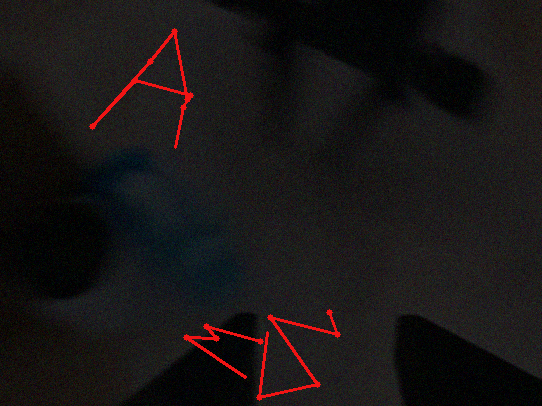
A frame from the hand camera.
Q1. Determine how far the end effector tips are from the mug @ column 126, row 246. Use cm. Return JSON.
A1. {"estimate_cm": 25.7}

